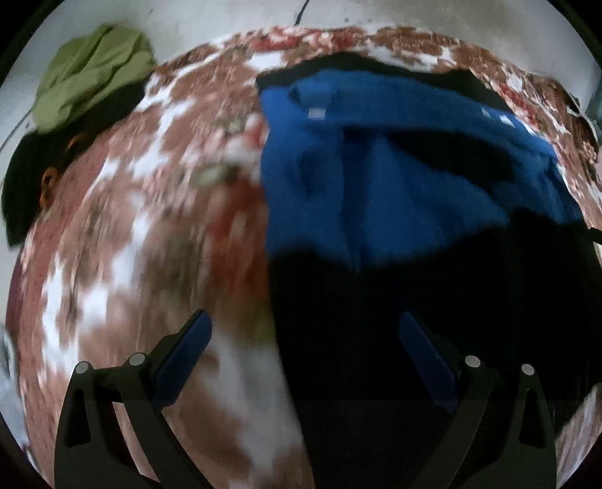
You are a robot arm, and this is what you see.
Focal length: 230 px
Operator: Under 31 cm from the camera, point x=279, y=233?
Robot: Yep
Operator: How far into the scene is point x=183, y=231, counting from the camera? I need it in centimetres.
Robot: 20.6 cm
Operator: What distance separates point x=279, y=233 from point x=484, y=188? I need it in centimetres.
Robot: 22.9 cm
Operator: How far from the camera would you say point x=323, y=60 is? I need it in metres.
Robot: 0.303 m
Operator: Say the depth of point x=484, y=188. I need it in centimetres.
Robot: 19.5 cm
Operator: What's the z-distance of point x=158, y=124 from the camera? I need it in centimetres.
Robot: 32.4 cm
